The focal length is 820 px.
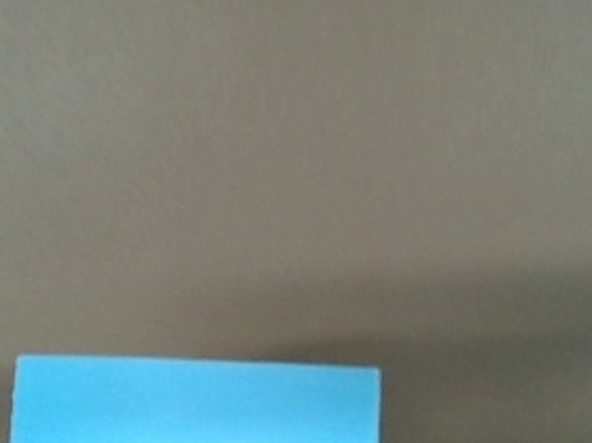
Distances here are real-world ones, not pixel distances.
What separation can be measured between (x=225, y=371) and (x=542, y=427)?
0.143 meters

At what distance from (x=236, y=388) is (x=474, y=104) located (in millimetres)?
135

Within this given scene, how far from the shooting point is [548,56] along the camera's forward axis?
0.240 m

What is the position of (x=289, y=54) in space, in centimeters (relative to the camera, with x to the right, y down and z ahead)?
(-0.2, -4.7, 23.5)

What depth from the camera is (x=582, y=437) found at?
245 millimetres

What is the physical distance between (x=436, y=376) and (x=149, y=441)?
0.416 feet

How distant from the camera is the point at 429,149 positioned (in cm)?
23.8

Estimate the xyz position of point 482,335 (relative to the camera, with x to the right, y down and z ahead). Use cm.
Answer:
(5.4, 3.4, 24.2)

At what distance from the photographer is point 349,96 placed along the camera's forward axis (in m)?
0.236

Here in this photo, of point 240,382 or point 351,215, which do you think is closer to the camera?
point 240,382

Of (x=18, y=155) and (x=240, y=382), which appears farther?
(x=18, y=155)

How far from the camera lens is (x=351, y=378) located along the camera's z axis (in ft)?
0.442

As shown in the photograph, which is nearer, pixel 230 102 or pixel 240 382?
pixel 240 382

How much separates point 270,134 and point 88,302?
7.1 cm

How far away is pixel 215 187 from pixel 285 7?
0.055 meters

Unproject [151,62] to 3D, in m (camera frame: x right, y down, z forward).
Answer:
(-0.041, -0.045, 0.232)

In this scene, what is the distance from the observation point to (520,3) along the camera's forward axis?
9.39 inches

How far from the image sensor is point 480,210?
0.788 ft

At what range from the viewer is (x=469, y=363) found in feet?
0.793

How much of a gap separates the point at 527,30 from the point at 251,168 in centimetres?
8.8

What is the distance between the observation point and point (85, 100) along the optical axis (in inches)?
9.10
